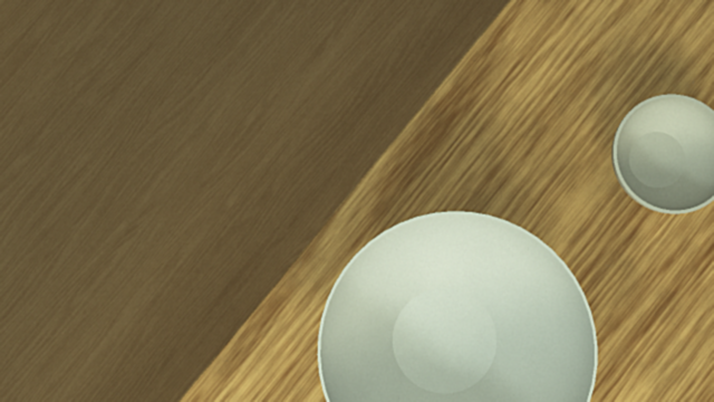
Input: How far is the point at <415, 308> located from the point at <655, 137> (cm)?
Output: 31.7
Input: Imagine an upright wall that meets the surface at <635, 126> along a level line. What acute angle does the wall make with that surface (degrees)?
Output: 43
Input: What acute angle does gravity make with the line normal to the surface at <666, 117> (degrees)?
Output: 47
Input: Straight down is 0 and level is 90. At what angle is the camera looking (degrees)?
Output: 5
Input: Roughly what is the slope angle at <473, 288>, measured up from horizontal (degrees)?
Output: 35
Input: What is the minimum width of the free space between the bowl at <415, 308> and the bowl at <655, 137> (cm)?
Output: 11.9
